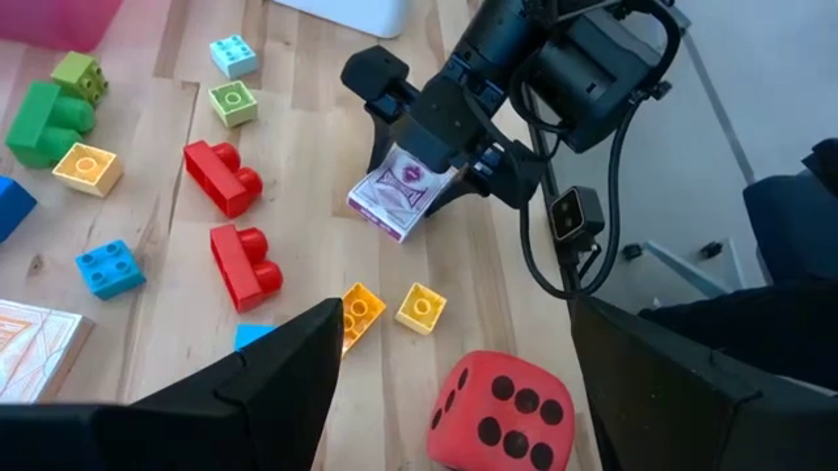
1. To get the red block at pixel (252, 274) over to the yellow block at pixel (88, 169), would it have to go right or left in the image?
Left.
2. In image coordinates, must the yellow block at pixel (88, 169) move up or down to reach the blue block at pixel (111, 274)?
Down.
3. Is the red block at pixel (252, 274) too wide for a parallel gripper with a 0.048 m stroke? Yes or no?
No.
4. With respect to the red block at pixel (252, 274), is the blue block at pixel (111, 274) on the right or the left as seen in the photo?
Left.
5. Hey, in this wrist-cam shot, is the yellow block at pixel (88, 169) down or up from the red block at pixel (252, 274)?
Up.
